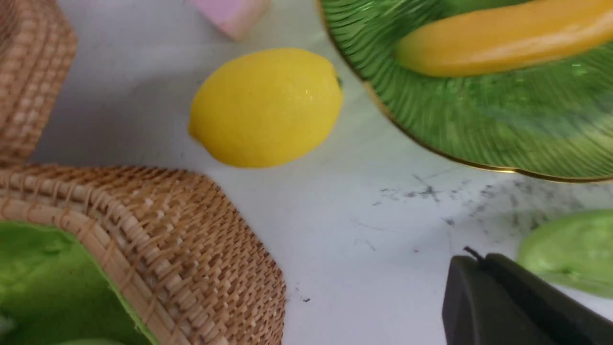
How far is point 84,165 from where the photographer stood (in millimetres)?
297

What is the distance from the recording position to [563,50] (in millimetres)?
242

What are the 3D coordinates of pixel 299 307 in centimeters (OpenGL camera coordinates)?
(-0.7, -8.2, -27.5)

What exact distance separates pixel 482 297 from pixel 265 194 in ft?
0.659

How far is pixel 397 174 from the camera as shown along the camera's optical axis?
0.891 ft

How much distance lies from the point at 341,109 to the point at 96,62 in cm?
17.0

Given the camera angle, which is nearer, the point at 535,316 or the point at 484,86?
the point at 535,316

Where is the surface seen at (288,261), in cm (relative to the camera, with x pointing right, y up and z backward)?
(-1.4, -5.4, -27.7)

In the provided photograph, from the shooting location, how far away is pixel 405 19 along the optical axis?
270 millimetres

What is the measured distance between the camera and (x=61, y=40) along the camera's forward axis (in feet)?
0.732

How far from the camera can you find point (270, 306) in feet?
0.800

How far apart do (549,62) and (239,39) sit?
0.190 metres

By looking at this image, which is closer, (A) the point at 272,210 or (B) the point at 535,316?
(B) the point at 535,316

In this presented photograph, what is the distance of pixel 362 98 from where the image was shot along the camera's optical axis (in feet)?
0.890

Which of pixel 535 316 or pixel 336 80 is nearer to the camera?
pixel 535 316

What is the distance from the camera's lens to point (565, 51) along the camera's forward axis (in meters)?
0.243

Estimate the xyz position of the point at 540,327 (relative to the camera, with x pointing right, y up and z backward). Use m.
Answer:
(0.044, -0.029, -0.084)

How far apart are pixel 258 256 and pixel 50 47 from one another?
157 mm

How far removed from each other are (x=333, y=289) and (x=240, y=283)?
72mm

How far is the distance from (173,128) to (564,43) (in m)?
0.240

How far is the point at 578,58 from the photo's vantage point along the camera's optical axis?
26.0 cm
